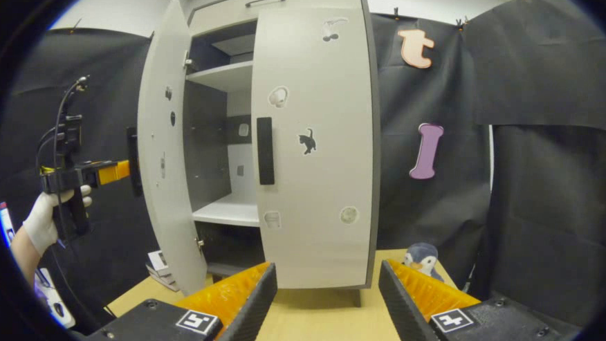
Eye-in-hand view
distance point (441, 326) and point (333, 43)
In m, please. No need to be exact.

About 0.51 m, straight-line.

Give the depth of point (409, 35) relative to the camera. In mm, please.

I'd estimate 826 mm.

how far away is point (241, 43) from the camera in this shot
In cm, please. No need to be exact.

Somewhere near 61 cm.

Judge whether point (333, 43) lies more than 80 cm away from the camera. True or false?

false

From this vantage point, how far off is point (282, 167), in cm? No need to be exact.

That's 43 cm.

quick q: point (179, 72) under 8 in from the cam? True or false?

false

